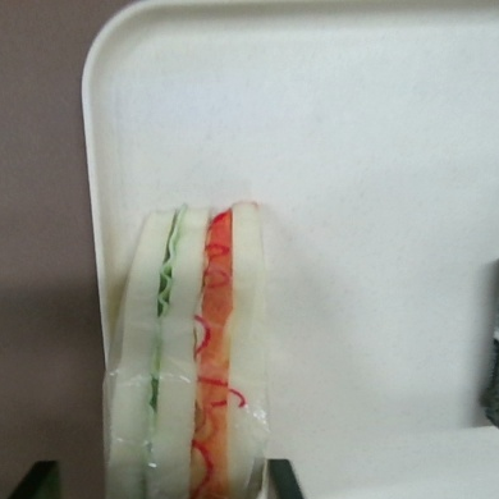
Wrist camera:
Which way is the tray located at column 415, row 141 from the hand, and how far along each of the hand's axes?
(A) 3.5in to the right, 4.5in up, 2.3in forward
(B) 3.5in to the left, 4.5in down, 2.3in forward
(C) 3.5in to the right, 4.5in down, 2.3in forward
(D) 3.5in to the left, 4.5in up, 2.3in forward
A
